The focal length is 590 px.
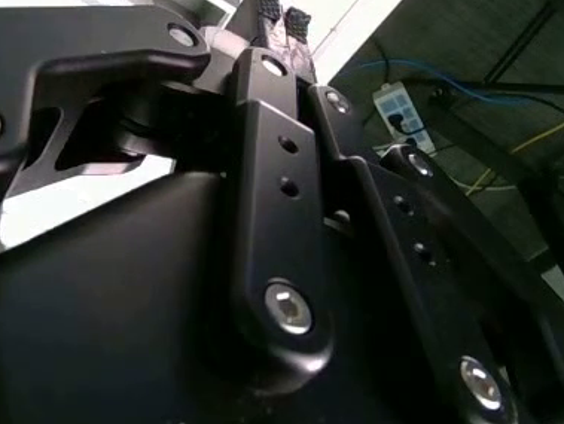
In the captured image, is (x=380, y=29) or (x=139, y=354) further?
(x=380, y=29)

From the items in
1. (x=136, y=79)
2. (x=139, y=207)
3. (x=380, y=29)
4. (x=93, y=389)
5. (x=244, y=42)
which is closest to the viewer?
(x=93, y=389)

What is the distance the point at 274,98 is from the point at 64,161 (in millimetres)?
44

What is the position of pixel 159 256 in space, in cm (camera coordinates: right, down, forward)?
(-1.6, 0.6, 7.8)

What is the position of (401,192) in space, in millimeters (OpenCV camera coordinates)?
(22, -4, 112)

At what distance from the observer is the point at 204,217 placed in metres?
0.09

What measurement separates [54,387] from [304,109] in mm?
91

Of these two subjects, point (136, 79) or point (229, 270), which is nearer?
point (229, 270)

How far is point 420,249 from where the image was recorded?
101mm

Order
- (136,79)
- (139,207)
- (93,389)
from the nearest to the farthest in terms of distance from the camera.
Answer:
1. (93,389)
2. (139,207)
3. (136,79)

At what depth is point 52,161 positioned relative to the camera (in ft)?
0.35

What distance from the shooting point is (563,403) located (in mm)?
100

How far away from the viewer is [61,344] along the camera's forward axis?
6.1 centimetres

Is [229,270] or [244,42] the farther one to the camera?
[244,42]

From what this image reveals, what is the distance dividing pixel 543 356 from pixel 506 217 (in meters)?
1.64

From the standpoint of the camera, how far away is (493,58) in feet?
4.23

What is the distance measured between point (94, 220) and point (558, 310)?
0.09 meters

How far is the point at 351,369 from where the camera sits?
0.272ft

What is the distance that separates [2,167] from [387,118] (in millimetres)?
1351

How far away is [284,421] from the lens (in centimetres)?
7.1

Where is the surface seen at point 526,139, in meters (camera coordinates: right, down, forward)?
(0.581, -0.177, 1.468)

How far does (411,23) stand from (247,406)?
4.095ft

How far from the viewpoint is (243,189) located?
0.284 ft
